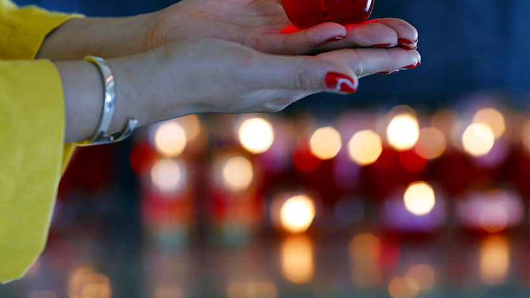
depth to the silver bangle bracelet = 47.9 centimeters
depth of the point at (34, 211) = 46.4 centimeters
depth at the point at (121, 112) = 48.7 centimeters
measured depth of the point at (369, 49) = 56.0 centimeters
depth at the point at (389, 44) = 56.6 centimeters
